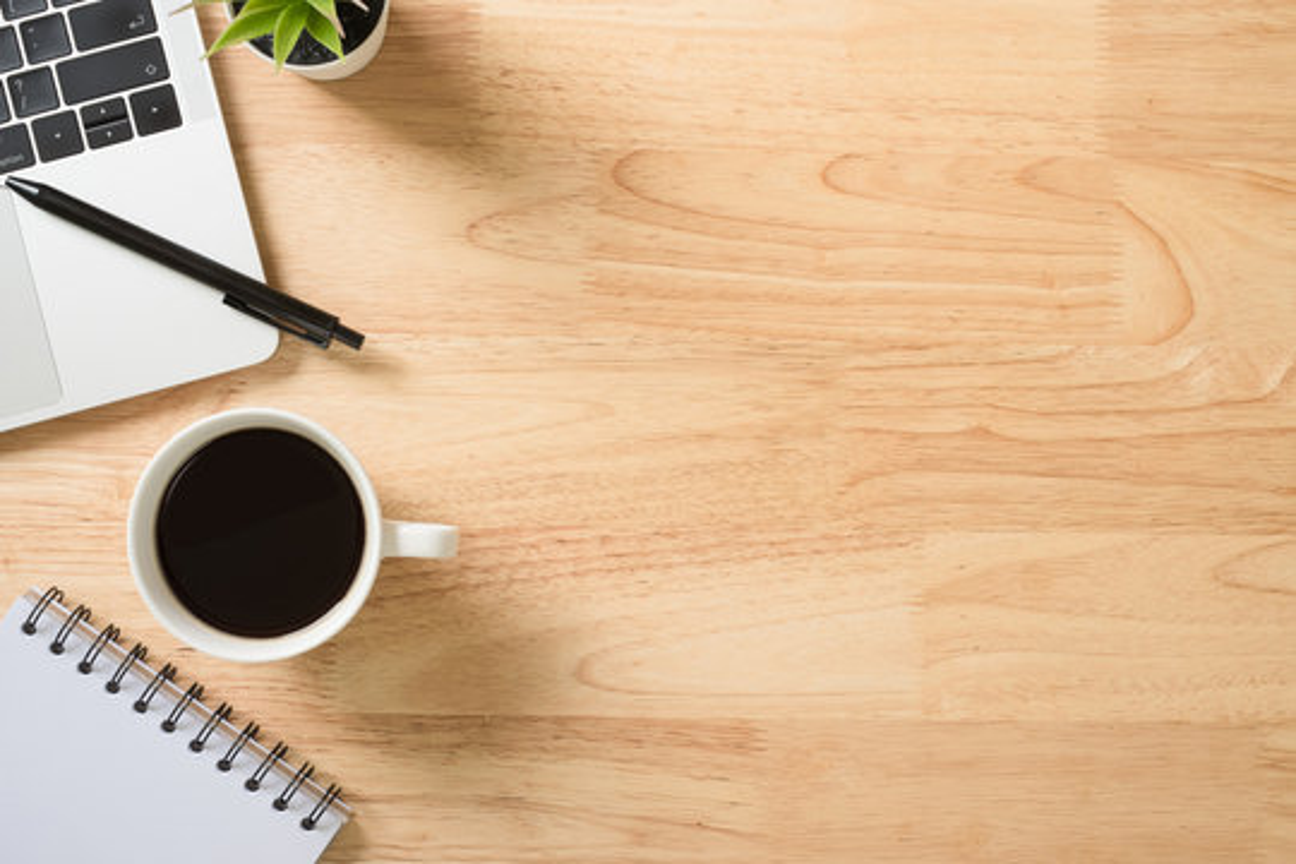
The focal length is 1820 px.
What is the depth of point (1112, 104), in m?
0.694
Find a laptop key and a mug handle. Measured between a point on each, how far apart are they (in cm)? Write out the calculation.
Laptop key: pixel (111, 70), depth ≈ 66.5 cm
Mug handle: pixel (418, 538), depth ≈ 63.5 cm
Difference across the image ≈ 20.5 cm
Depth difference = 66.5 - 63.5 = 3.0 cm
Straight-line distance = sqrt(difference across the image^2 + depth difference^2) = sqrt(20.5^2 + 3.0^2) = 20.7 cm
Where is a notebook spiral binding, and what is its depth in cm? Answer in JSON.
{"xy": [186, 706], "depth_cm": 69.0}
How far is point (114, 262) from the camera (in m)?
0.672
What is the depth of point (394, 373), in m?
0.690
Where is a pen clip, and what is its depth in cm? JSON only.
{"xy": [277, 322], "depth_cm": 67.9}
